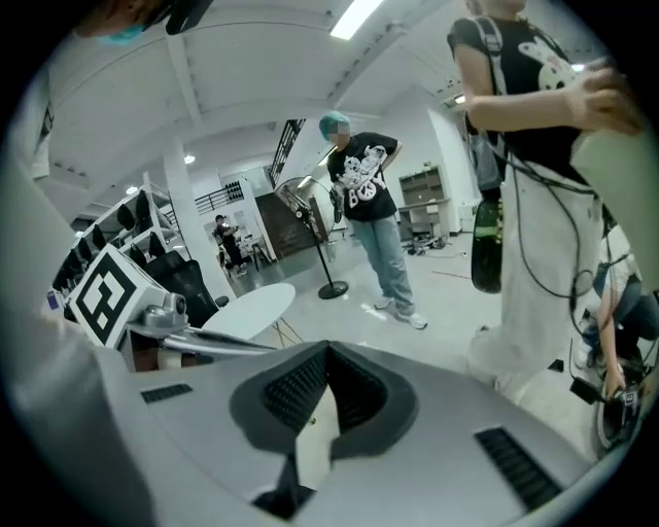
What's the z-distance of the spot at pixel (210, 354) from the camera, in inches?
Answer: 3.6 in
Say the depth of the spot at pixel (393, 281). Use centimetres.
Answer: 112.2 cm
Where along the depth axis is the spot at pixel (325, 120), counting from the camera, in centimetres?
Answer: 81.9 cm
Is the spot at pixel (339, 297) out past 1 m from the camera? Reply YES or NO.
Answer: YES
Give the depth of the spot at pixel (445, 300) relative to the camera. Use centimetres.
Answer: 116.8 cm
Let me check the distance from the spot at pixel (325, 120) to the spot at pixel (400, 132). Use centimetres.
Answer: 257.0 cm
